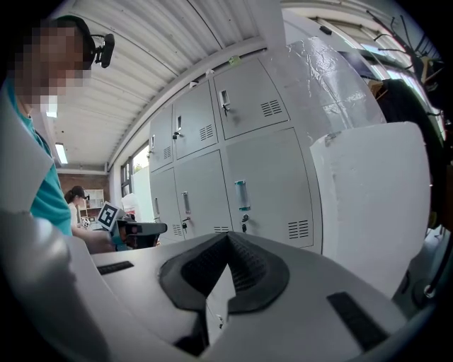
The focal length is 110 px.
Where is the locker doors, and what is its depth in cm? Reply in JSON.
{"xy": [262, 184], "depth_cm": 35.9}
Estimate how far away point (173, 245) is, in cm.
7.5
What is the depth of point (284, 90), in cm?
31.9
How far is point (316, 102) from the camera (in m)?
0.286
